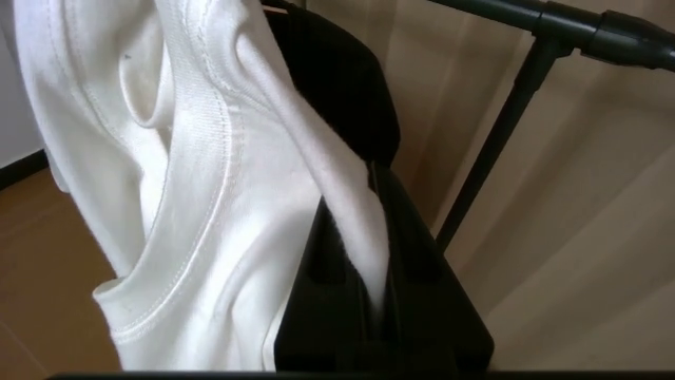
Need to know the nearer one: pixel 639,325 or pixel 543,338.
pixel 639,325
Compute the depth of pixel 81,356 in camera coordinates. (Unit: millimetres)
1075 mm
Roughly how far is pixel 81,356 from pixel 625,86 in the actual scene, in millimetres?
1523 mm
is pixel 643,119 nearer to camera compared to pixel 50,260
yes
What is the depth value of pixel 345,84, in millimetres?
597 mm
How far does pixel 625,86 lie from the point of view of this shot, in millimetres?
453 mm
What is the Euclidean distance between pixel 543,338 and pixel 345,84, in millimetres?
827 mm
